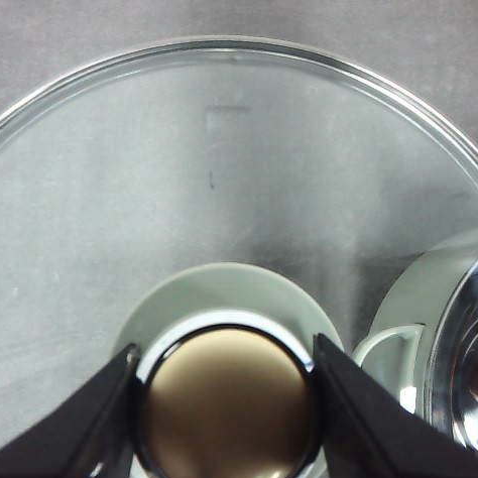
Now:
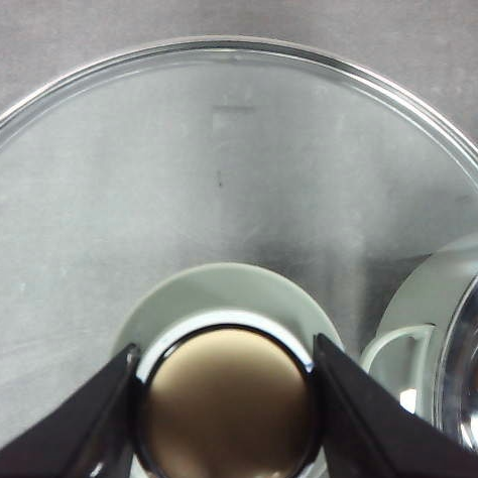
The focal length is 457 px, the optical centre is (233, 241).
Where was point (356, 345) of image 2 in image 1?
[349, 344]
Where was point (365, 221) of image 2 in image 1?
[357, 220]
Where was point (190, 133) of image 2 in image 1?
[181, 135]
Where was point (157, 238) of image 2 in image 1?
[150, 240]
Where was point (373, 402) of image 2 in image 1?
on the gripper
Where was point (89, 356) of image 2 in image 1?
[82, 360]
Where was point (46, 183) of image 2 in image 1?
[38, 186]
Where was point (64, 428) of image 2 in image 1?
on the gripper
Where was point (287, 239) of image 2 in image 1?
[280, 240]
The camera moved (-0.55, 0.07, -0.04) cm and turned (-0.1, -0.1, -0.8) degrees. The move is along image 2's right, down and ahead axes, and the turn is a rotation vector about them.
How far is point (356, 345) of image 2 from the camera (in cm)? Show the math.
In image 1: (349, 344)
Lens distortion: small
Without the rotation = (349, 344) rotated by (0.1, 0.1, 0.8) degrees = (348, 345)
Shift in x = 348 − 356 = -8 px, too small to triangulate
Depth by eye ≈ 37.7 cm
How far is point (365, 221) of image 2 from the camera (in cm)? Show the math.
In image 1: (357, 220)
Lens distortion: small
Without the rotation = (357, 220) rotated by (0.1, 0.1, 0.8) degrees = (358, 221)
Shift in x = 358 − 365 = -7 px, too small to triangulate
Depth by eye ≈ 39.6 cm
